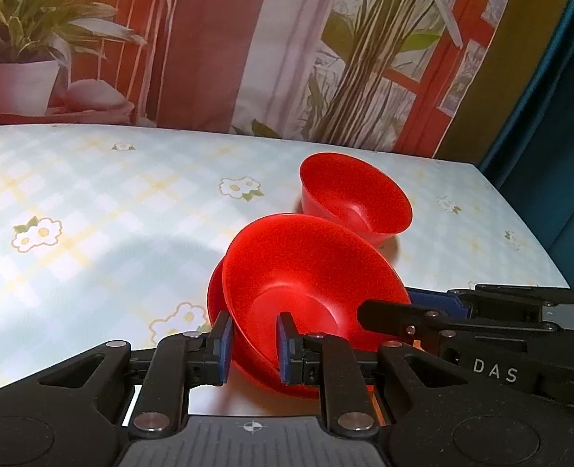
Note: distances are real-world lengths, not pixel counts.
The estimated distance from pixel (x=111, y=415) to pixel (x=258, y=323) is 13 centimetres.
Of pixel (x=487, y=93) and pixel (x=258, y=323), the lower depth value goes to pixel (x=258, y=323).
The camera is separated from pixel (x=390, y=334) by 19 centimetres.
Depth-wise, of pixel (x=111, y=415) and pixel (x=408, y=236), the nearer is pixel (x=111, y=415).
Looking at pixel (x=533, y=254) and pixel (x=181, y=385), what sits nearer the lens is pixel (x=181, y=385).
